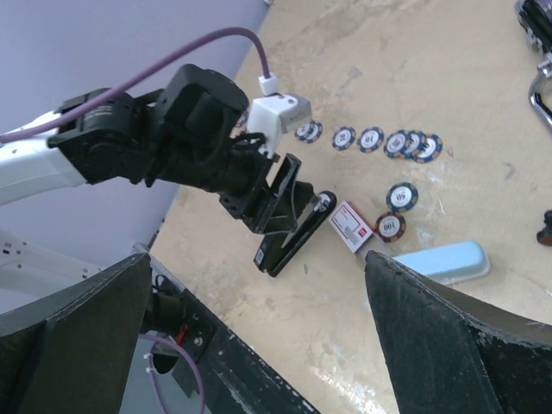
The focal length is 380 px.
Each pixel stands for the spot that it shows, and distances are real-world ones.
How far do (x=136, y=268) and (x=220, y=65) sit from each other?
861 millimetres

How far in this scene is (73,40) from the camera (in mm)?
704

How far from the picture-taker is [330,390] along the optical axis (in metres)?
0.442

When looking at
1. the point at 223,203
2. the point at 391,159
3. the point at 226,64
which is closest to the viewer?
the point at 223,203

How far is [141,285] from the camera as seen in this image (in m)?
0.133

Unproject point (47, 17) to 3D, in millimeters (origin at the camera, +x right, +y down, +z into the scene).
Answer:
(-422, -349, 669)

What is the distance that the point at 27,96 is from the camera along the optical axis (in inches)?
26.72

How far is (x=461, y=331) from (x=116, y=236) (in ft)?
2.893

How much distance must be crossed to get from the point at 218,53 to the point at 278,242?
56.8cm

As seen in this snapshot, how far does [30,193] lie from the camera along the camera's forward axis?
34.8 cm

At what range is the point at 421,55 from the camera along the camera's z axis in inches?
21.11

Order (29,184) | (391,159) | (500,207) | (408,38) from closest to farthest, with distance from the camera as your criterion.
(29,184) < (500,207) < (391,159) < (408,38)

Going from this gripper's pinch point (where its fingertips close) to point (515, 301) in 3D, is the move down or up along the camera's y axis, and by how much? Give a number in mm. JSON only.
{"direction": "down", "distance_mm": 60}

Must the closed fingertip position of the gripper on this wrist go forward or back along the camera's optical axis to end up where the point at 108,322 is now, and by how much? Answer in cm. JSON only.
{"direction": "back", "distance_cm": 4.5}

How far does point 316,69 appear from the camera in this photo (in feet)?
2.241

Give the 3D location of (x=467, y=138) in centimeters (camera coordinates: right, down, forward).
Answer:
(22.3, -8.0, 44.7)

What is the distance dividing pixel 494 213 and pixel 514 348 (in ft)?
1.257

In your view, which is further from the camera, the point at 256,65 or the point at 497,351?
the point at 256,65

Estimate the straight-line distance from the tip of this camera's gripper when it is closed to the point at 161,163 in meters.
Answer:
0.243

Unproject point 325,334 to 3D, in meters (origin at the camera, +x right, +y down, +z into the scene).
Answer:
(0.062, 0.161, 0.475)

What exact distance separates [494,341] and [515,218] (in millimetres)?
372

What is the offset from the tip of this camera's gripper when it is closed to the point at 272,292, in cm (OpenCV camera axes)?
(0.4, 10.0, 41.0)

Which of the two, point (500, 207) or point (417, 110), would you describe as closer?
point (500, 207)

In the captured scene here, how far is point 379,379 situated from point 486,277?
15.6cm

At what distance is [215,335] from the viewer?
1.964ft

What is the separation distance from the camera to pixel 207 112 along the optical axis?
1.075 feet
